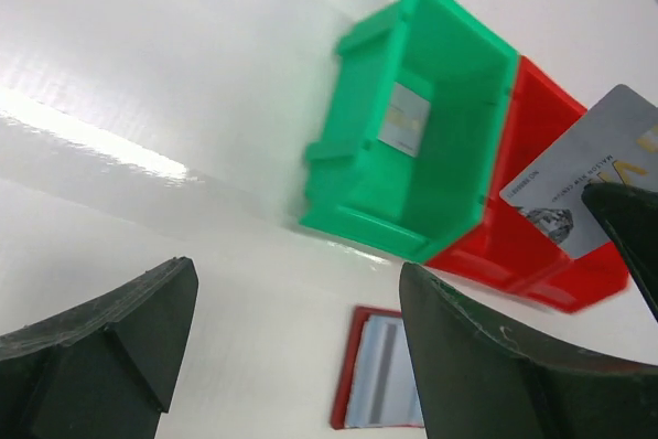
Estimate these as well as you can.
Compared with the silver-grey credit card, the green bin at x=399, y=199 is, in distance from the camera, farther.
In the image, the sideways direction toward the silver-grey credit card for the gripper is right.
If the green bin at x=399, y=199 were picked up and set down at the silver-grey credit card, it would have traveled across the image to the right.
